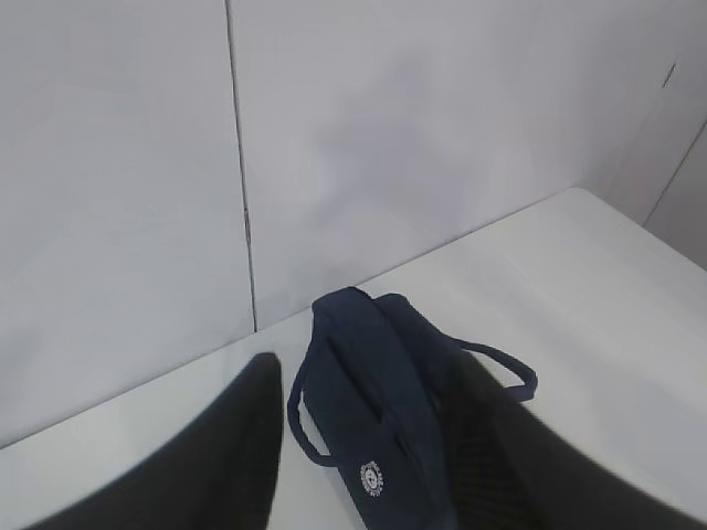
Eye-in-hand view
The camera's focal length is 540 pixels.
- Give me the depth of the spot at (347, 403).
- It's roughly 20.0 in from the lens.
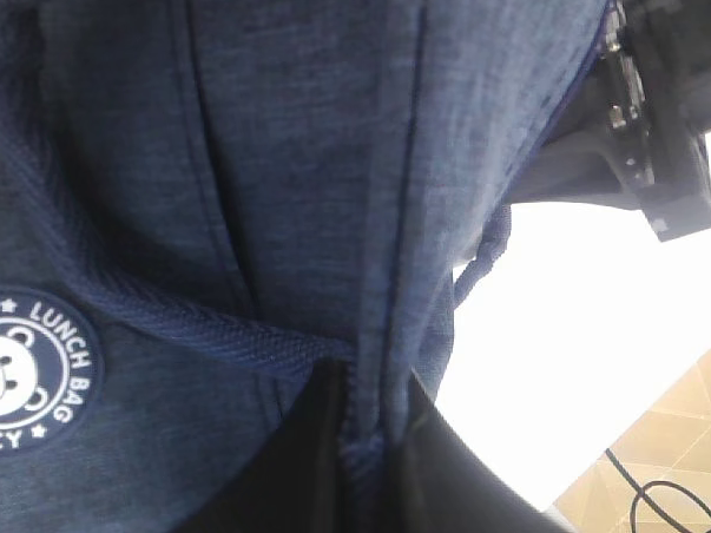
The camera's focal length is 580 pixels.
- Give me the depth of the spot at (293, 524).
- It's roughly 2.6 in from the lens.
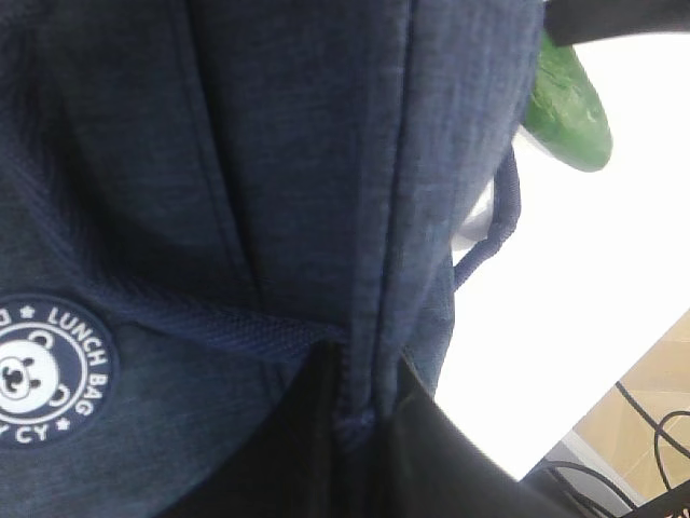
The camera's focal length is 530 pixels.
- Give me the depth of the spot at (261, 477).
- It's roughly 2.7 in from the lens.
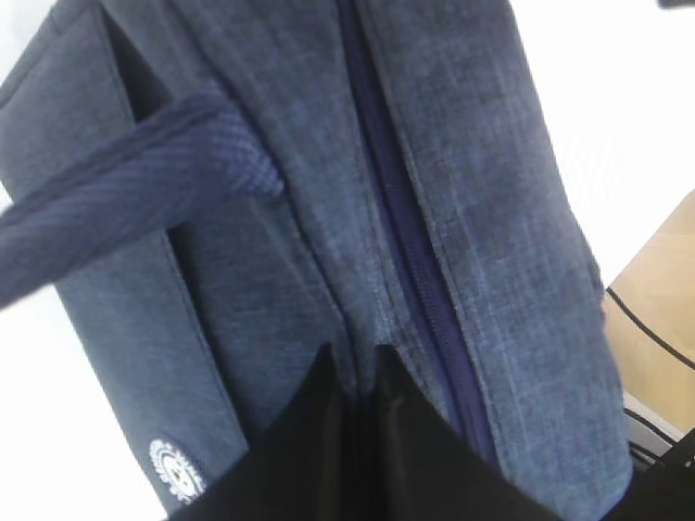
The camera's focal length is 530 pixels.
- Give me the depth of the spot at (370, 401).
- It's roughly 3.7 in from the lens.
